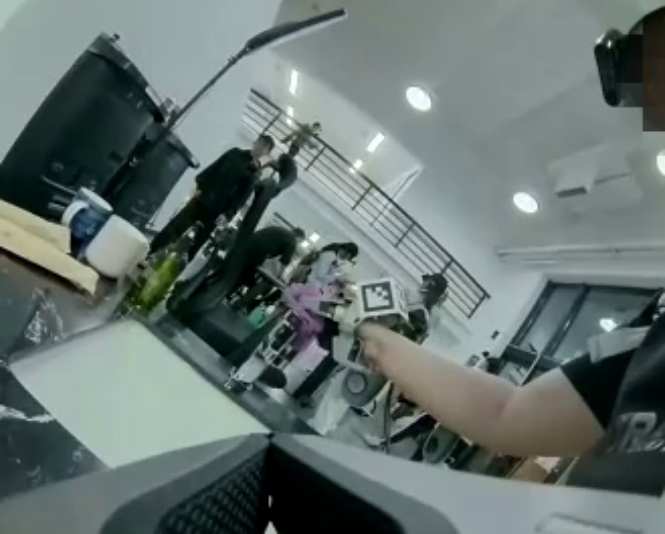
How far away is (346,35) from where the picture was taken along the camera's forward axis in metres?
5.03

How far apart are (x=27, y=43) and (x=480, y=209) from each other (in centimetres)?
746.3

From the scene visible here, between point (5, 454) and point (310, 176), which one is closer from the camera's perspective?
point (5, 454)

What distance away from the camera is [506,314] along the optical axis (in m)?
5.84

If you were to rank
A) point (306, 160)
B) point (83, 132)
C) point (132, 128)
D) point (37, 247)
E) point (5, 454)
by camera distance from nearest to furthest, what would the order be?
1. point (5, 454)
2. point (37, 247)
3. point (83, 132)
4. point (132, 128)
5. point (306, 160)

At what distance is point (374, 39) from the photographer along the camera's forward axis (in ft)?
15.99

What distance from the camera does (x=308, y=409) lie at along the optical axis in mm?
2522

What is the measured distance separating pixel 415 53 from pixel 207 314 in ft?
18.82

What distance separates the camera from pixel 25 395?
0.480ft

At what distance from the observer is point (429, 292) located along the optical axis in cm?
229.1

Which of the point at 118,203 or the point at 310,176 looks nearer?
the point at 118,203

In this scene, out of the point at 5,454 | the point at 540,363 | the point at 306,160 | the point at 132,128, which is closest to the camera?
the point at 5,454

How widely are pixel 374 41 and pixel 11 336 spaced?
20.928 feet

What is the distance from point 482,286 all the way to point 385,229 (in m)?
2.50

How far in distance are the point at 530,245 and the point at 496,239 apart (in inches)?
30.54

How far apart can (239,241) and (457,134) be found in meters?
5.90

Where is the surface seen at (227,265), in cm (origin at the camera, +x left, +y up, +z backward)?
(38.4, 0.6, -107.5)

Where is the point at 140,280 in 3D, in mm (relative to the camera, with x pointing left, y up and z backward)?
(344, -21, -479)

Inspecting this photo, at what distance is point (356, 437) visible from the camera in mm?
2847

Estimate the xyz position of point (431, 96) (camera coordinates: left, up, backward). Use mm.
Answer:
(-1914, 3128, -5326)

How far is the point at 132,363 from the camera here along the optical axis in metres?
0.33

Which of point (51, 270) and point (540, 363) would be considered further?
point (540, 363)

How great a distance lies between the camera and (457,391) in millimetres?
455
